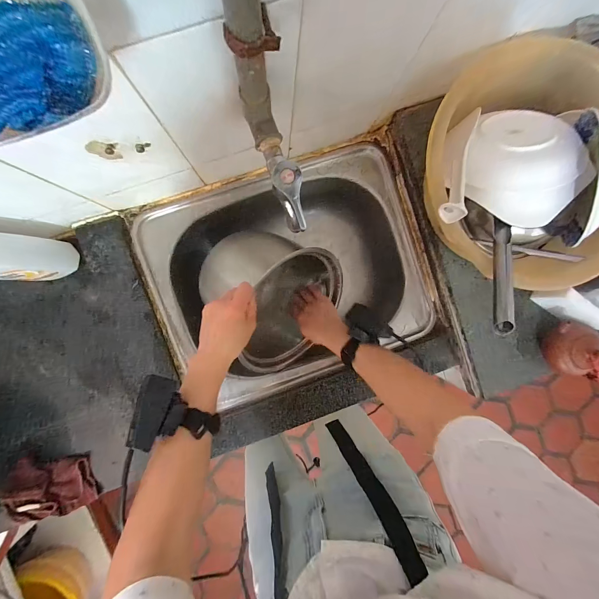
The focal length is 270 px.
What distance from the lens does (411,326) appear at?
1.742 feet

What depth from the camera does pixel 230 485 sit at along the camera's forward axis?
3.959 ft

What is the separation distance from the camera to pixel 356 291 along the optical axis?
0.66 metres

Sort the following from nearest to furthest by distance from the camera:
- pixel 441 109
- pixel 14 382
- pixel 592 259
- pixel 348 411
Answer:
pixel 441 109, pixel 592 259, pixel 14 382, pixel 348 411

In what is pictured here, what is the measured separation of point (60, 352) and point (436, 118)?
69.4cm

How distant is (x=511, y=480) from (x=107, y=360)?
575 mm

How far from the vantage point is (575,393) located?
1.30 metres

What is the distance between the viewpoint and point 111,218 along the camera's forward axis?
0.45 meters

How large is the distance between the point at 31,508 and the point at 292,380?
0.48 m

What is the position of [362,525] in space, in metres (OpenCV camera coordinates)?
(0.090, 0.320, 0.389)

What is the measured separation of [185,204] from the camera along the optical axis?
0.47 meters

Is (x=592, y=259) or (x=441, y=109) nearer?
(x=441, y=109)

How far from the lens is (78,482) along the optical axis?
49.2 cm

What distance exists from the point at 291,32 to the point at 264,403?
19.52 inches

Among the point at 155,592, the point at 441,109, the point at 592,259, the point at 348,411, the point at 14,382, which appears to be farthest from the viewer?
the point at 348,411

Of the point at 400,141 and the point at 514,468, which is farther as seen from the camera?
the point at 400,141

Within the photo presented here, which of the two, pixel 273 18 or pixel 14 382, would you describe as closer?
pixel 273 18

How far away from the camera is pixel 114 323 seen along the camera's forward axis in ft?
1.55

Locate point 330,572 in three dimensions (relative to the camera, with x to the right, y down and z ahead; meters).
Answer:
(0.038, 0.327, 0.329)

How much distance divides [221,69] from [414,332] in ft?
1.60

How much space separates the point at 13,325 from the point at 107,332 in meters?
0.17

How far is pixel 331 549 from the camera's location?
0.35 meters

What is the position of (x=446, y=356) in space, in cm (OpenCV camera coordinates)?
(27.7, 10.8, 51.7)
